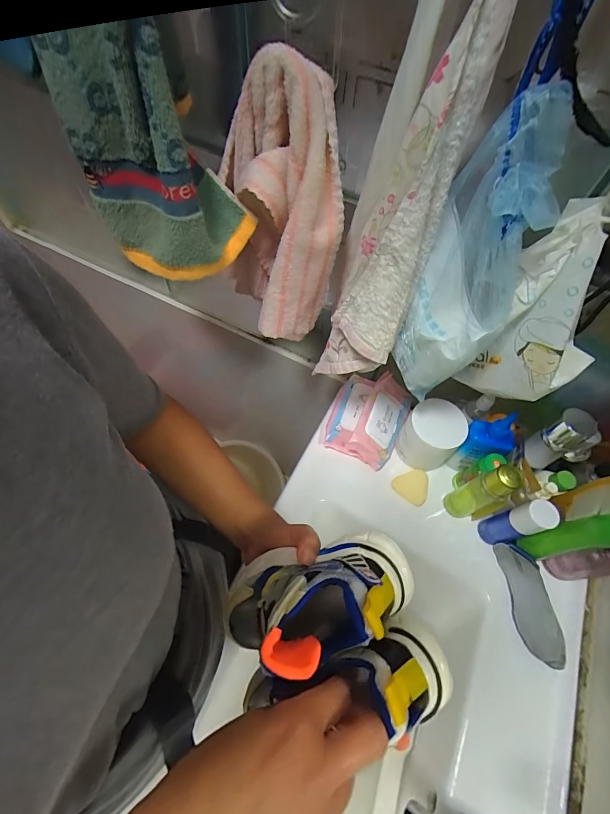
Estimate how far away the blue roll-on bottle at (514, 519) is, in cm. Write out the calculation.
Edges: (478, 534), (558, 510)
Real span ≈ 12.2 cm
Span in pixels = √((558 − 478)² + (534 − 510)²) = 84 px
Focal length ≈ 350 px
Distance from the camera = focal length × real span ÷ span in pixels = 350 × 12.2 ÷ 84 = 50.8 cm
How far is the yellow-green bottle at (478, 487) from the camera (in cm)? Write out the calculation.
Edges: (445, 510), (520, 474)
Real span ≈ 12.4 cm
Span in pixels = √((520 − 445)² + (510 − 474)²) = 83 px
Distance from the camera = focal length × real span ÷ span in pixels = 350 × 12.4 ÷ 83 = 52.3 cm
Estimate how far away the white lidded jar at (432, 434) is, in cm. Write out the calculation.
Edges: (455, 405), (405, 464)
Real span ≈ 13.2 cm
Span in pixels = √((455 − 405)² + (464 − 405)²) = 77 px
Distance from the camera = focal length × real span ÷ span in pixels = 350 × 13.2 ÷ 77 = 60.0 cm
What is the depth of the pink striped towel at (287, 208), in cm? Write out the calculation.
Edges: (270, 43), (295, 342)
Real span ≈ 36.5 cm
Span in pixels = √((295 − 270)² + (342 − 43)²) = 300 px
Distance from the camera = focal length × real span ÷ span in pixels = 350 × 36.5 ÷ 300 = 42.6 cm
